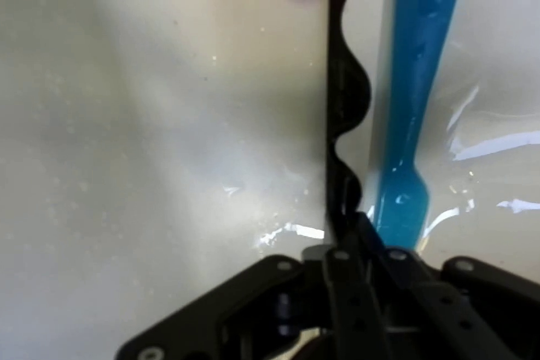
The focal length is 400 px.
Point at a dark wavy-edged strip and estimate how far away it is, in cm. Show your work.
Position in the image: (347, 77)
Endpoints: (326, 120), (361, 120)
Span in the image = 361 - 326 = 35 px
Physical span ~ 1.4 cm
Distance = focal length * physical span / span in the image = 400 * 1.4 / 35 = 16.0 cm
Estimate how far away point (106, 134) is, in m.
0.141
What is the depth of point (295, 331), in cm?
12.5
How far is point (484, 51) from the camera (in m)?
0.153
